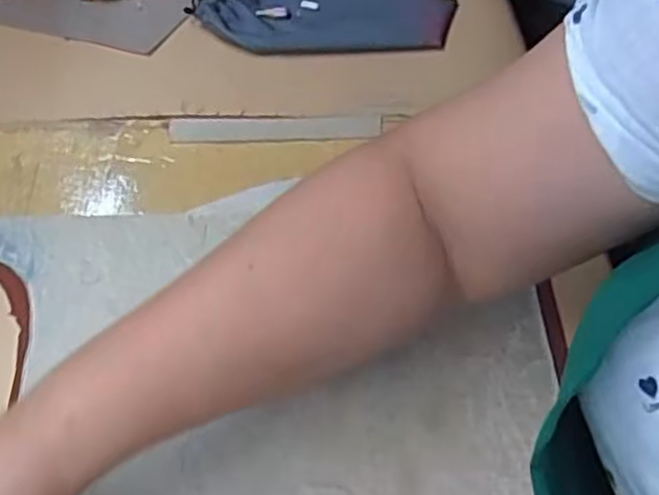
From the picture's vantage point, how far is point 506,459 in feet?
1.20

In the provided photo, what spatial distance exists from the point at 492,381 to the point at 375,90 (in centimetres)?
21.0

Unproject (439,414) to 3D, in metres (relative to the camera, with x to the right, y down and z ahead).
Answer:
(0.054, 0.083, 0.379)

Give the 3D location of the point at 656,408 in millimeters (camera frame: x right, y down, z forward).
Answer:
(99, 49, 234)

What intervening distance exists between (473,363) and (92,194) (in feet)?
0.80

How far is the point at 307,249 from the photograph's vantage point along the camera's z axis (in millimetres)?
297

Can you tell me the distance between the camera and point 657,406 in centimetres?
23.4

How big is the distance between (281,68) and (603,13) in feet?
0.95

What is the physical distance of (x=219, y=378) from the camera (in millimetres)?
292

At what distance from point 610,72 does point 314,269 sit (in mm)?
130

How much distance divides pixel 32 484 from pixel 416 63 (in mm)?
361

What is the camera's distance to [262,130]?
472 mm

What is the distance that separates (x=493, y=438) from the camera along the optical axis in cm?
37.3

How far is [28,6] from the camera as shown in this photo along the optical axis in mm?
533

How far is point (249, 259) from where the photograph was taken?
0.30m

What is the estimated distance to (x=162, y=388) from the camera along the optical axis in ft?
0.93

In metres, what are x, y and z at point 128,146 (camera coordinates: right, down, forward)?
(-0.128, -0.064, 0.457)
